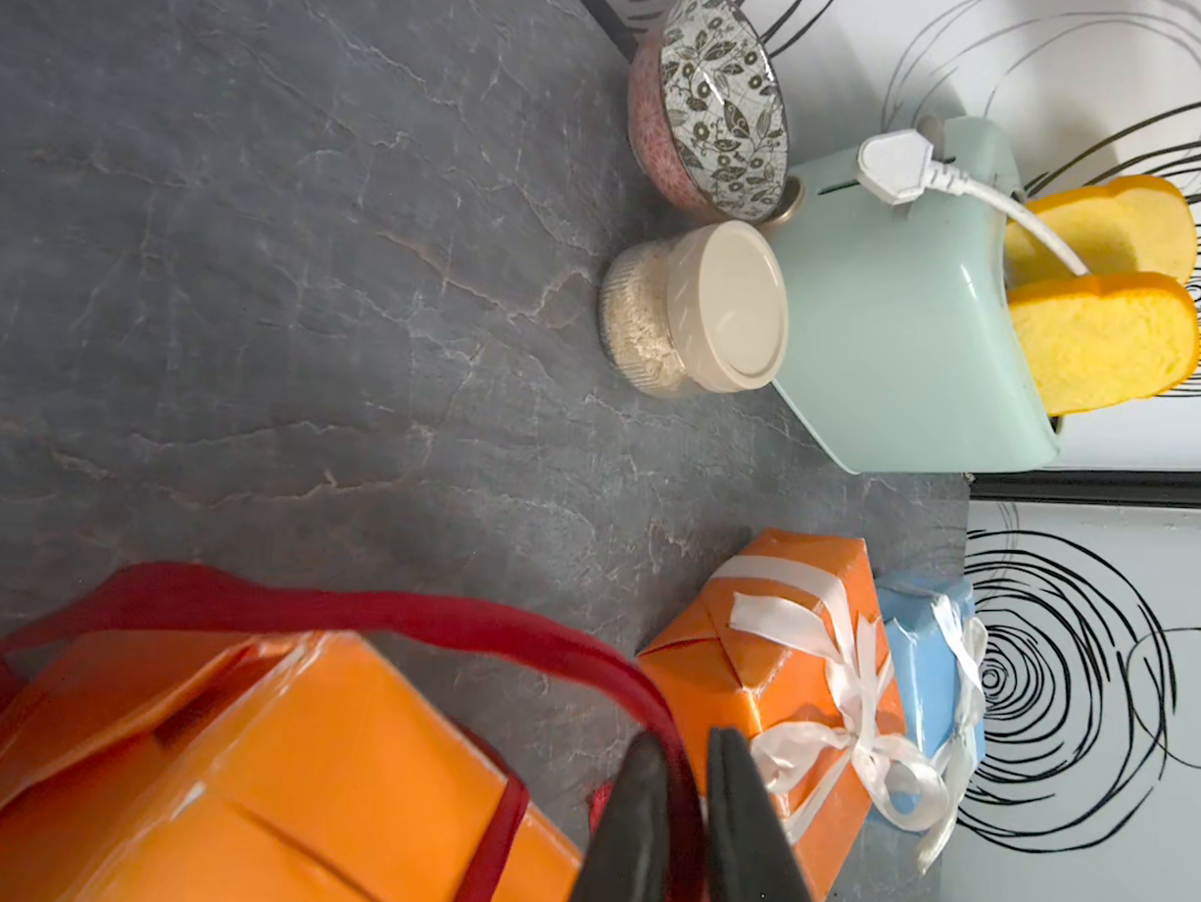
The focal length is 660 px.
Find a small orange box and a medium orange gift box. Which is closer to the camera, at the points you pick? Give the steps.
Small orange box: at (216, 792), depth ≈ 12.0 cm
Medium orange gift box: at (771, 661), depth ≈ 31.9 cm
Comparison: 12.0 < 31.9
Closer to the camera: small orange box
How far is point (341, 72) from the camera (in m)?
0.256
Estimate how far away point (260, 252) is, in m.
0.230
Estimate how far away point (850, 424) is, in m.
0.453
